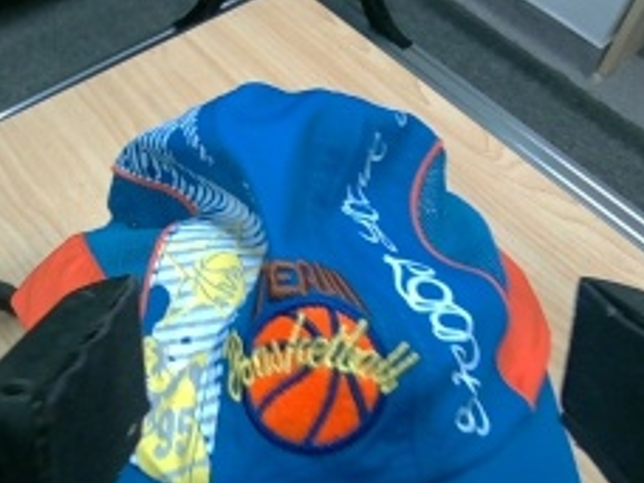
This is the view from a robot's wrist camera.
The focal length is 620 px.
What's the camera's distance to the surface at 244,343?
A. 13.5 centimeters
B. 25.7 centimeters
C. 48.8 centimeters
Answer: A. 13.5 centimeters
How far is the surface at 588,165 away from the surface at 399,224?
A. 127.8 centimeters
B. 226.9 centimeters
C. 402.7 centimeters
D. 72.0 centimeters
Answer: A. 127.8 centimeters
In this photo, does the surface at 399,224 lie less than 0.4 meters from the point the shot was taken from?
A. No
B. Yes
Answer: B. Yes
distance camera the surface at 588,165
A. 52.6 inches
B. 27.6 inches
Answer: A. 52.6 inches
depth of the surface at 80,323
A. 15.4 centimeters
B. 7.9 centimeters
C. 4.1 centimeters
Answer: B. 7.9 centimeters
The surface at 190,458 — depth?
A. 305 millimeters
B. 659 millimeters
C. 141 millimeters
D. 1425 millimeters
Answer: C. 141 millimeters
